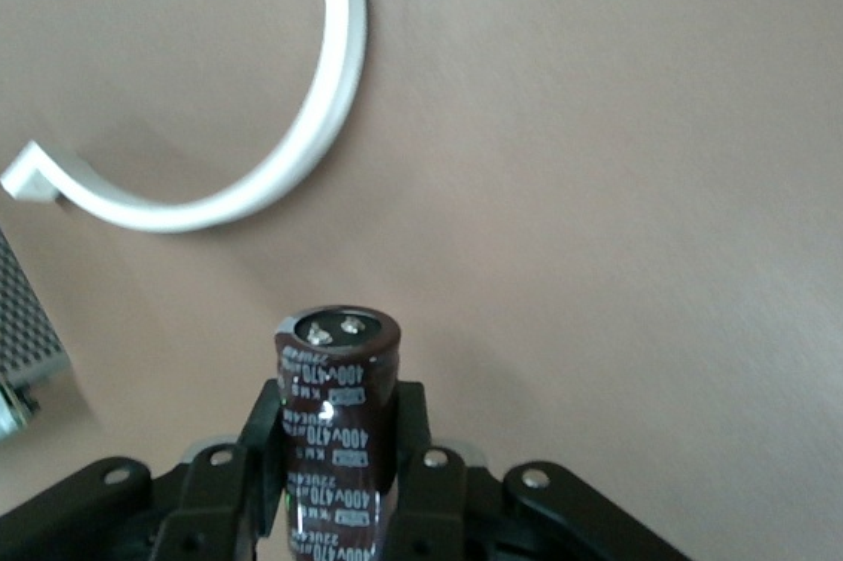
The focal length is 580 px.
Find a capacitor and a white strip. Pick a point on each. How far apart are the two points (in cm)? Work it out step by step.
Capacitor: pixel (335, 427), depth ≈ 12.8 cm
White strip: pixel (329, 78), depth ≈ 20.3 cm
Difference across the image ≈ 9.6 cm
Depth difference = 20.3 - 12.8 = 7.5 cm
Straight-line distance = √(difference across the image² + depth difference²) = √(9.6² + 7.5²) = 12.2 cm
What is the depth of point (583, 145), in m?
0.21
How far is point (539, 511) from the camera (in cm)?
10.1
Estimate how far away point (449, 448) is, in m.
0.12
